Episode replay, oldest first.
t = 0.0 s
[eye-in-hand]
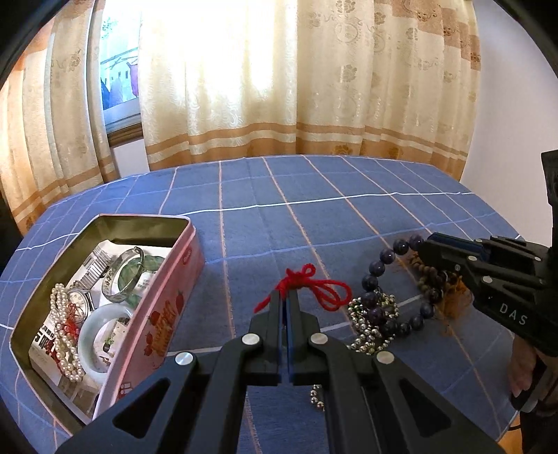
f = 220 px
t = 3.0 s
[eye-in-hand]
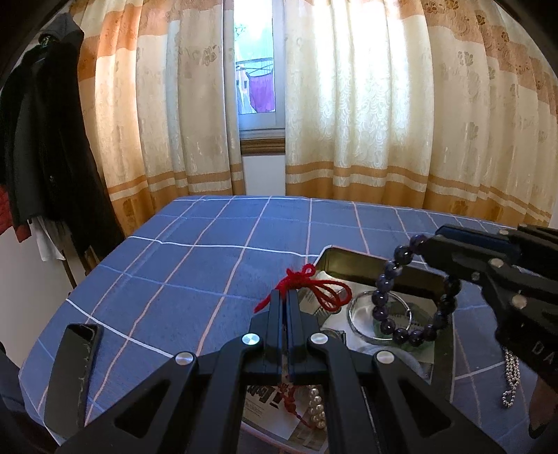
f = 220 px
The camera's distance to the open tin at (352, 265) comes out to 23.6 cm.
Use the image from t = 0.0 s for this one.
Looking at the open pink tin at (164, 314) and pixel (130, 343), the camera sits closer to pixel (130, 343).
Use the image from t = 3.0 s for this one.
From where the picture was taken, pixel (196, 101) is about 56.0 cm away.
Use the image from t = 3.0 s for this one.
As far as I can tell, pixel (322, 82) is 56.6 cm from the camera.
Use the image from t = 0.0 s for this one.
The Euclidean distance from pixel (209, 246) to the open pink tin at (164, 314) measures 10.0 cm.
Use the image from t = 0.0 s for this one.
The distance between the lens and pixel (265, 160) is 41.0 cm.
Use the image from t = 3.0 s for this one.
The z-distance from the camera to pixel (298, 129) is 64.0 cm.
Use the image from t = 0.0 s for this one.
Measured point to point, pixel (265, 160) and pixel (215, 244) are 25.7 cm apart.
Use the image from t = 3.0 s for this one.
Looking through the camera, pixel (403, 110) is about 57.8 cm away.
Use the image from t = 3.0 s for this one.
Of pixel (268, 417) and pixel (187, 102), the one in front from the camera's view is pixel (268, 417).
